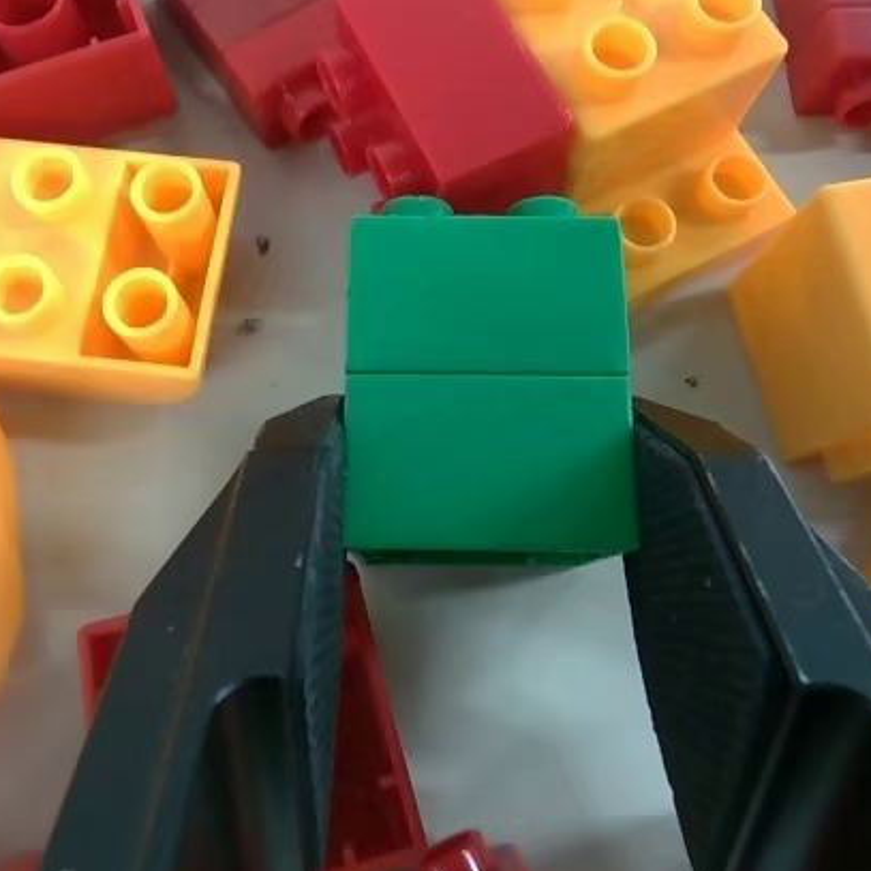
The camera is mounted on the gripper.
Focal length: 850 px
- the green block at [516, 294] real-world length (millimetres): 29
